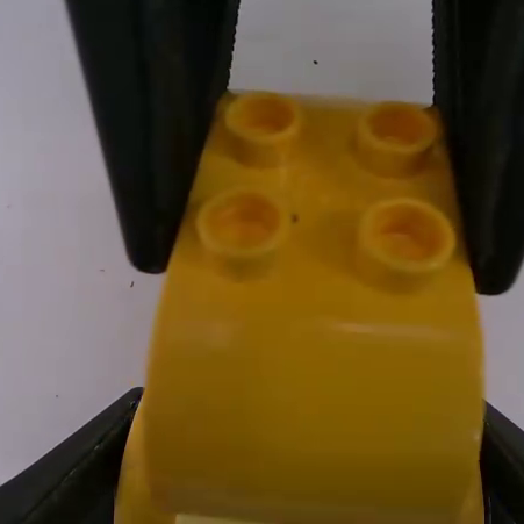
Relative to where the gripper currently aims, the studs lies 0.012 m right and 0.052 m up.
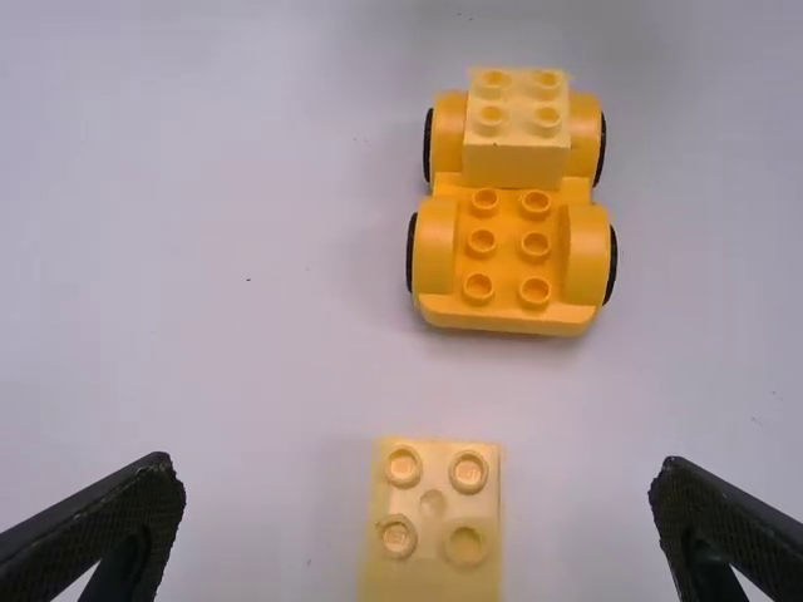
Relative to where the gripper currently aims, the loose yellow block lies 0.004 m right and 0.028 m down.
